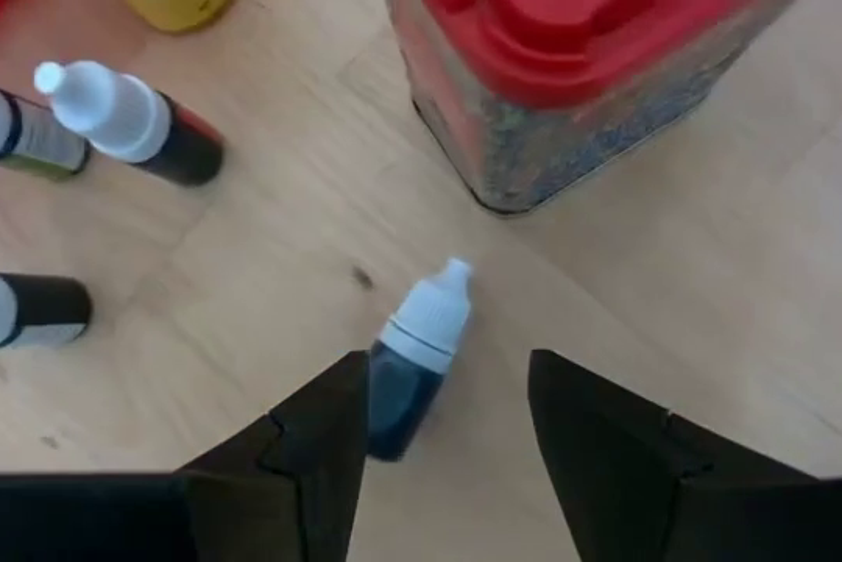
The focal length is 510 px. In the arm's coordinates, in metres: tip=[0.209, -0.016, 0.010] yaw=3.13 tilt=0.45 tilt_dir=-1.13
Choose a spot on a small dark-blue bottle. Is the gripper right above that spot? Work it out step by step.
Small dark-blue bottle: pixel (412, 372)
Where the gripper would land: (453, 365)
Error right in the image ≈ -0.009 m
Error up in the image ≈ -0.001 m
Image right, in the arm's axes = (cos(yaw), sin(yaw)) = (cos(3.13), sin(3.13)) = (-1.000, 0.012)
Image up, in the arm's axes = (-sin(yaw), cos(yaw)) = (-0.012, -1.000)
Move = error right · image right + error up · image up = -0.009 · (-1.000, 0.012) + (-0.001) · (-0.012, -1.000) = (0.009, 0.001) m
Goal = tip + move = (0.209, -0.016) + (0.009, 0.001) = (0.218, -0.015) m
Length of the move = √(0.009² + 0.001²) = 0.009 m
Lined up (within 0.02 m)? 0.009 < 0.02, so yes
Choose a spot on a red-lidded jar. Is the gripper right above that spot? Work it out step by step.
Red-lidded jar: pixel (585, 94)
Where the gripper would land: (453, 365)
Error right in the image ≈ 0.021 m
Error up in the image ≈ 0.037 m
Image right, in the arm's axes = (cos(yaw), sin(yaw)) = (cos(3.13), sin(3.13)) = (-1.000, 0.012)
Image up, in the arm's axes = (-sin(yaw), cos(yaw)) = (-0.012, -1.000)
Move = error right · image right + error up · image up = 0.021 · (-1.000, 0.012) + 0.037 · (-0.012, -1.000) = (-0.021, -0.037) m
Goal = tip + move = (0.209, -0.016) + (-0.021, -0.037) = (0.188, -0.053) m
Length of the move = √((-0.021)² + (-0.037)²) = 0.043 m
Lined up (within 0.02 m)? 0.043 ≥ 0.02, so no
